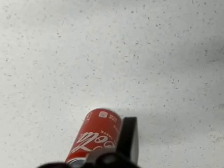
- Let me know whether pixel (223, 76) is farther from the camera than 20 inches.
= Nope
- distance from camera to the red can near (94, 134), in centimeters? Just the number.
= 39.6
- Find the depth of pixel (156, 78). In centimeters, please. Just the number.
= 40.7
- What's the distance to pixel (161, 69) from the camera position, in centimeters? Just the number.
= 39.9
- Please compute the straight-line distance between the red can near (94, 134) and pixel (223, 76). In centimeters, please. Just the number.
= 18.4
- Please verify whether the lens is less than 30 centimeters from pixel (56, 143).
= Nope
